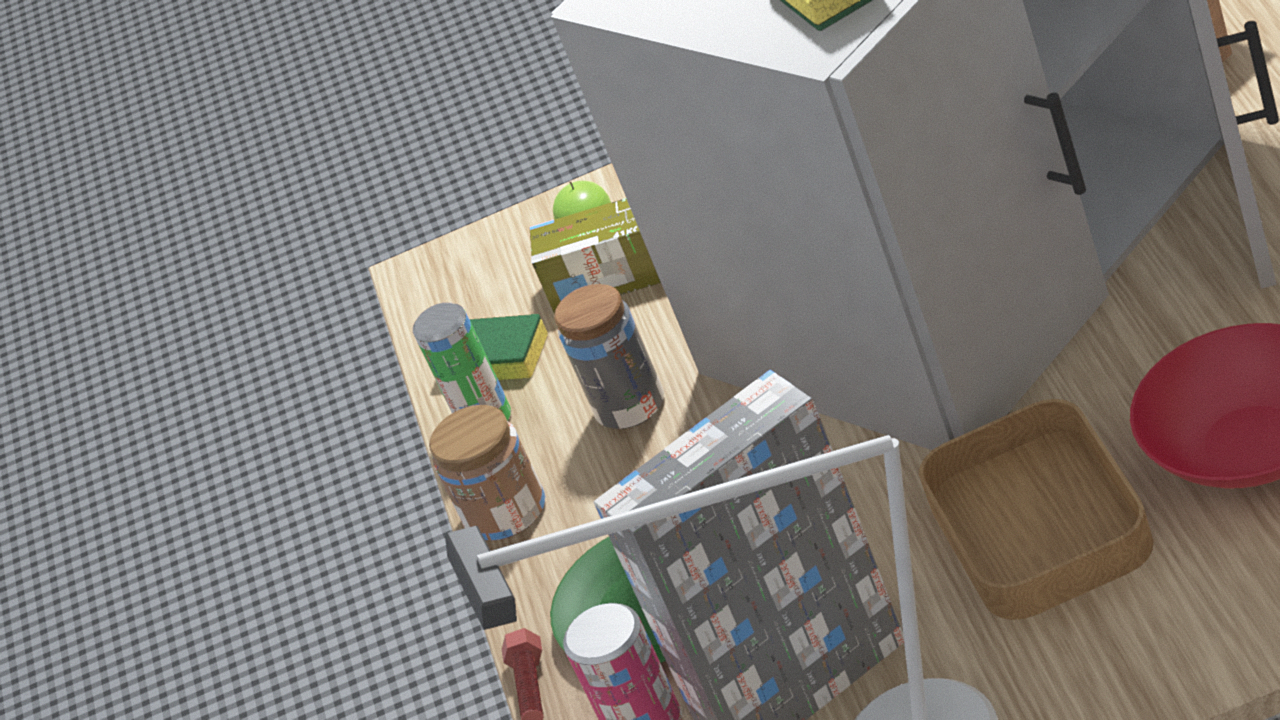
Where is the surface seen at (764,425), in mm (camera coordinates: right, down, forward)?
(96, 50, 2368)

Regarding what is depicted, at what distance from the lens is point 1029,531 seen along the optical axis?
2.594 metres

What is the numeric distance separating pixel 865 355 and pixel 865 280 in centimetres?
10.4

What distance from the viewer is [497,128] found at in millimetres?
4579

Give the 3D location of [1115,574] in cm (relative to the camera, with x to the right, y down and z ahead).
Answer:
(39.0, 17.6, 252.3)

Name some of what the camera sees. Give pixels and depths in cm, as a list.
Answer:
- box (755, 565): 241.3 cm

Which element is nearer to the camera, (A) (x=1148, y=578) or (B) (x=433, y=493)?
(A) (x=1148, y=578)

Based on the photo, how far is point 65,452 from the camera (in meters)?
4.323

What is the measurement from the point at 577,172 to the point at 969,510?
1.876 meters

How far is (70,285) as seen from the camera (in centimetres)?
463.1

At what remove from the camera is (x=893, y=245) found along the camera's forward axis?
2538mm

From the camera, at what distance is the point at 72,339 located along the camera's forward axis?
4524mm

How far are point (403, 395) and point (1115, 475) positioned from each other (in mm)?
1752

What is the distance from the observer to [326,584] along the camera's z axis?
3.935 metres

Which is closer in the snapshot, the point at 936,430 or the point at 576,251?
the point at 936,430

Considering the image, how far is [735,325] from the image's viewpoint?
278.4cm

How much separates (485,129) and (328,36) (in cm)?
46.6

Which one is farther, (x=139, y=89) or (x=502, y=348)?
(x=139, y=89)
